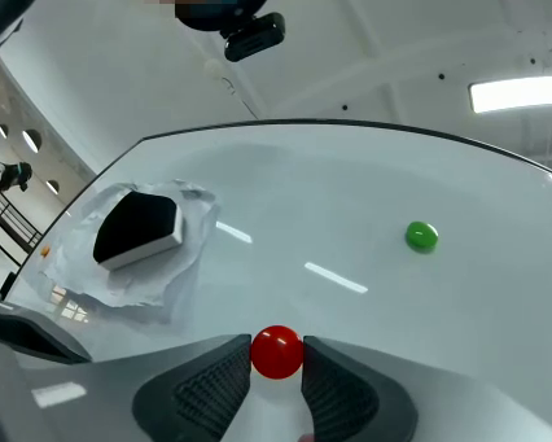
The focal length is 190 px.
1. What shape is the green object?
The green object is round.
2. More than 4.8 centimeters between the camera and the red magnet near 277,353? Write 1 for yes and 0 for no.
1
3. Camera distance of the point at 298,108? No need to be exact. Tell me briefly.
217 centimeters from the camera.
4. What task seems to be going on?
Picking up or placing a small red object
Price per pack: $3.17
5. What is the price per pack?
The price per pack is $3.17.
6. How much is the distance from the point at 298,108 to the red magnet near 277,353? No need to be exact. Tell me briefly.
~253 centimeters
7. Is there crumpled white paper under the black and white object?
Yes, the black and white object is on crumpled white paper.
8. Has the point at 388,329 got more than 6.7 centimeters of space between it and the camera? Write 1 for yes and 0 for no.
1
